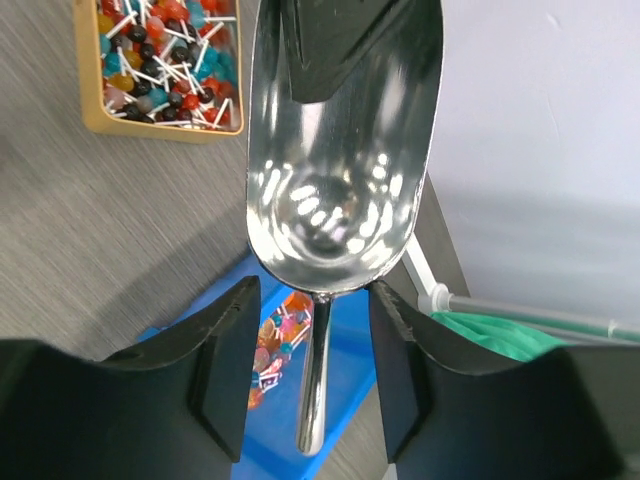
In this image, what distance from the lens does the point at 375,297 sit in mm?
128

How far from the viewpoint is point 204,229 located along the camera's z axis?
0.369 metres

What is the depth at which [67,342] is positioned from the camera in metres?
0.291

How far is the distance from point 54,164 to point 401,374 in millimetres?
300

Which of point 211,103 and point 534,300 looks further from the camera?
point 534,300

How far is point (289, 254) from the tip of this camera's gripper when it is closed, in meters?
0.025

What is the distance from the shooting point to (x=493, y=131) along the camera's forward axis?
21.39 inches

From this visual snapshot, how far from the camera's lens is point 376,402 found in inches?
22.73

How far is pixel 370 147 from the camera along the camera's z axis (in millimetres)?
130

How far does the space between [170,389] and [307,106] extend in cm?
9.6

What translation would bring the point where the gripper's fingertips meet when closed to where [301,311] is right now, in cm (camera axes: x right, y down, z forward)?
(-1.9, 6.1, 28.0)

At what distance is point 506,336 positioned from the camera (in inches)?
13.31

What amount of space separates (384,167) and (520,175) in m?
0.512

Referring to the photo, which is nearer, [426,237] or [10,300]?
[10,300]

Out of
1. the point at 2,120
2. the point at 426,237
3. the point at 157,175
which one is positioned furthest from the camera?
the point at 426,237

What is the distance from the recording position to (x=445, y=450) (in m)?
0.065

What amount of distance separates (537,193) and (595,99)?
14.9cm

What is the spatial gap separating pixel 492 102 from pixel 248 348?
1.700 ft

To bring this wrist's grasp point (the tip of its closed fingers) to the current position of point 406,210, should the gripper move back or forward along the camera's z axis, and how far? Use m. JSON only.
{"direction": "back", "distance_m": 0.019}

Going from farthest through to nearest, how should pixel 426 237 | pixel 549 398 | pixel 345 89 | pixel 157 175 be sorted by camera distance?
pixel 426 237 → pixel 157 175 → pixel 345 89 → pixel 549 398

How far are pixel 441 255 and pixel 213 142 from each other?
0.461 m

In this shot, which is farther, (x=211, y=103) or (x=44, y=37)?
(x=211, y=103)

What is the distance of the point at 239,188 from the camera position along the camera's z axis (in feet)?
1.295

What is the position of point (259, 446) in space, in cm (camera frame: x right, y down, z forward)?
(-5.7, 18.9, 35.6)

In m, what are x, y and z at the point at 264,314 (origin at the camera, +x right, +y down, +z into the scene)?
(-0.041, 0.053, 0.279)

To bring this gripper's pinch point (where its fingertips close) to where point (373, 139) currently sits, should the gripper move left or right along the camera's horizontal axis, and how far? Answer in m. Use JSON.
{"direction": "right", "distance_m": 0.020}

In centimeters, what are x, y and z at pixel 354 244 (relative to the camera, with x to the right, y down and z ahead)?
(1.1, 0.2, 13.2)
